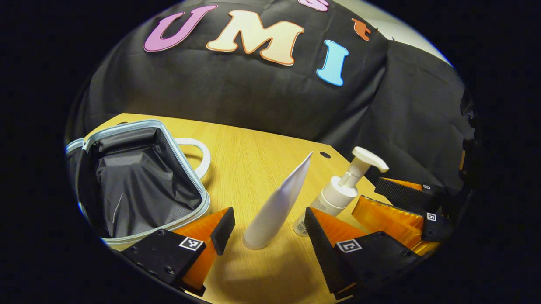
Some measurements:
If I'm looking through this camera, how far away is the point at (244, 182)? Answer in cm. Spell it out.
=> thirty centimetres
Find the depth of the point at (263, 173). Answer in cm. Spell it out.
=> thirty-six centimetres
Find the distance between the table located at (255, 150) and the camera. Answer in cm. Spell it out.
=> forty-five centimetres
